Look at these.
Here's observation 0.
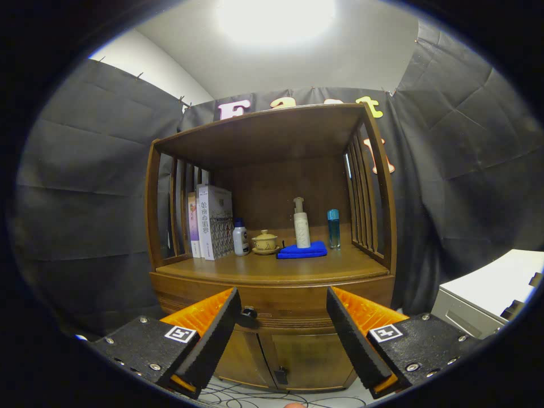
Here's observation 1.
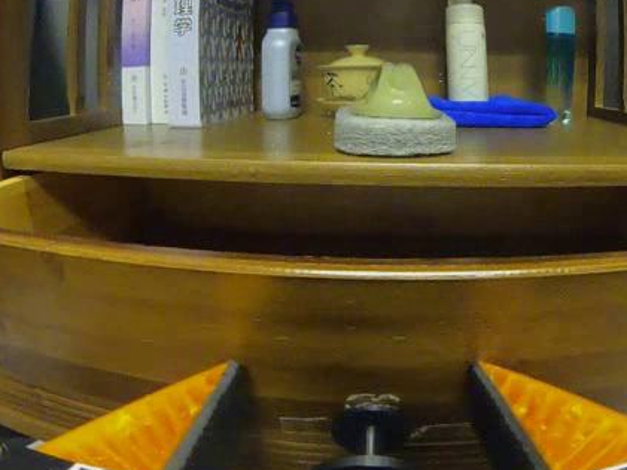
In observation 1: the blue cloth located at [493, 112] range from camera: 40.2 cm
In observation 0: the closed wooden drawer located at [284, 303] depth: 29.6 cm
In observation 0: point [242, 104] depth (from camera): 144.5 cm
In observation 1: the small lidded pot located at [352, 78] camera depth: 45.2 cm
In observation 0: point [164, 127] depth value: 119.1 cm
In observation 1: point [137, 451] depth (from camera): 10.4 cm
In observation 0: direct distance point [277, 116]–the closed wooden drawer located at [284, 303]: 44.9 cm
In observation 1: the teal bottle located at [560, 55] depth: 43.9 cm
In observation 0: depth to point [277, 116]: 38.3 cm
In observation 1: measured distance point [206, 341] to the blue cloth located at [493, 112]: 35.5 cm
